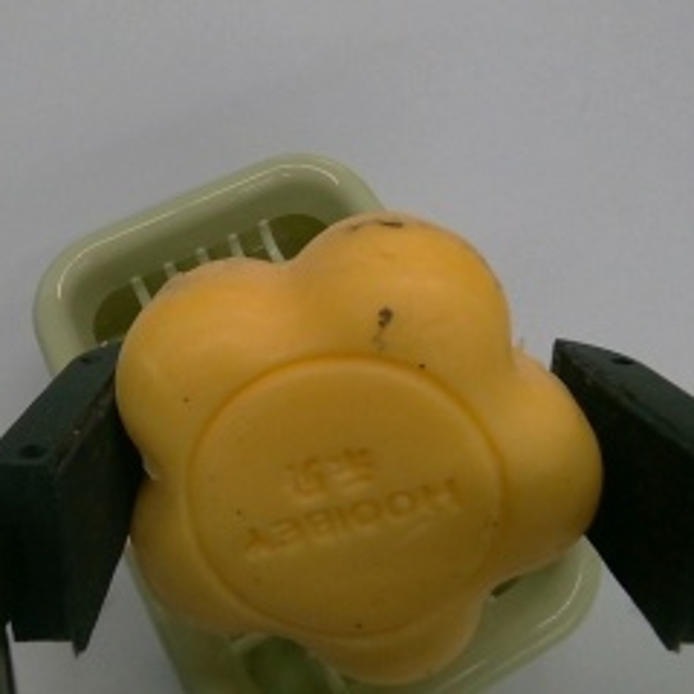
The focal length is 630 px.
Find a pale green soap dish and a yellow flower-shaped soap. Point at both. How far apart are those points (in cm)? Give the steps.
Pale green soap dish: pixel (253, 215), depth ≈ 15.6 cm
Yellow flower-shaped soap: pixel (368, 443), depth ≈ 6.9 cm
Difference in the image plane ≈ 4.6 cm
Depth difference = 15.6 - 6.9 = 8.7 cm
Total distance = sqrt(difference in the image plane^2 + depth difference^2) = sqrt(4.6^2 + 8.7^2) = 9.8 cm
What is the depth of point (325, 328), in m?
0.068
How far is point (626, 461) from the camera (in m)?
0.079
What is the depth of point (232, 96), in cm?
20.1
